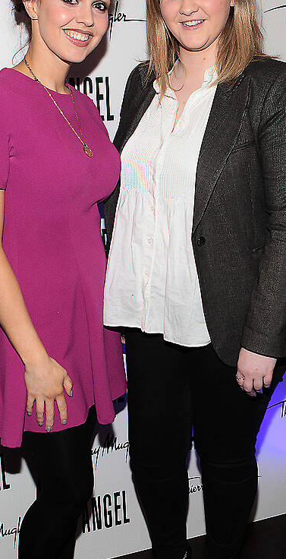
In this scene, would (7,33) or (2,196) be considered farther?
(7,33)

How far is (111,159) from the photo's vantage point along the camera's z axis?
178cm

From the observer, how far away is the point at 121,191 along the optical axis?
6.00 feet

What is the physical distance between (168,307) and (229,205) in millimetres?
290

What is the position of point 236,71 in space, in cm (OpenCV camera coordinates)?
(21, -48, 166)

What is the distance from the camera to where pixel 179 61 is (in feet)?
6.10

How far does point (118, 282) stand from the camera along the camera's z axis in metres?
1.80

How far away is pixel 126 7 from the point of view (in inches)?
82.0

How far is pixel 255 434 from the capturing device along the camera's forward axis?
1.87 meters

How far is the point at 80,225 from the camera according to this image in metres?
1.67

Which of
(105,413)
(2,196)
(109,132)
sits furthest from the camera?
(109,132)

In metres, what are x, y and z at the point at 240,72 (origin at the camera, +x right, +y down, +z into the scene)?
(0.22, -0.47, 1.66)

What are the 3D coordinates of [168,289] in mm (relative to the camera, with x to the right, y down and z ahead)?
(60, 25, 1730)

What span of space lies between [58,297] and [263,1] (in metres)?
1.22

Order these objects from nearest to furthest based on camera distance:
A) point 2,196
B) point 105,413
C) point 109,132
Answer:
1. point 2,196
2. point 105,413
3. point 109,132

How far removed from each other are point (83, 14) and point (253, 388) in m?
0.94

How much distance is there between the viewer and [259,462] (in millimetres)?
2529

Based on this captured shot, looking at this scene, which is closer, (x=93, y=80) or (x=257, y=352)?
(x=257, y=352)

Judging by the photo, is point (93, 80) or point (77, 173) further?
point (93, 80)

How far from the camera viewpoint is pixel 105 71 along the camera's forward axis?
210 cm

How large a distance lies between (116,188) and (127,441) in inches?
35.2

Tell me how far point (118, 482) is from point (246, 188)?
1.16m

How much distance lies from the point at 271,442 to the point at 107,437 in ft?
2.04
